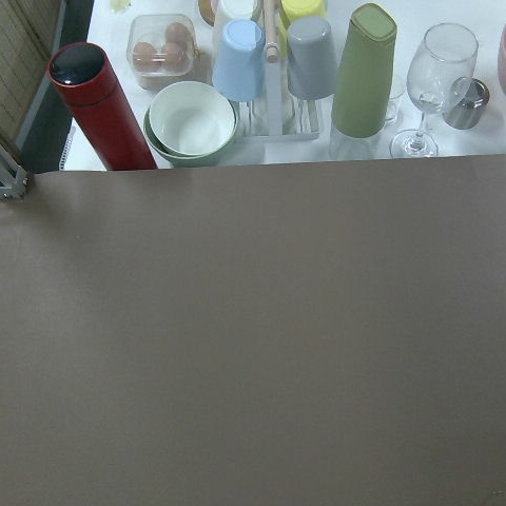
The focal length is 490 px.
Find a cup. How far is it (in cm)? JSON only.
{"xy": [239, 63], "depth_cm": 62.2}
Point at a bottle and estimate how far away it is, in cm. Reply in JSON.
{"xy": [80, 73], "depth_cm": 52.2}
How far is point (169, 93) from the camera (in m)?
0.700
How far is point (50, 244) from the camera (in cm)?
56.3
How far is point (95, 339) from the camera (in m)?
0.513
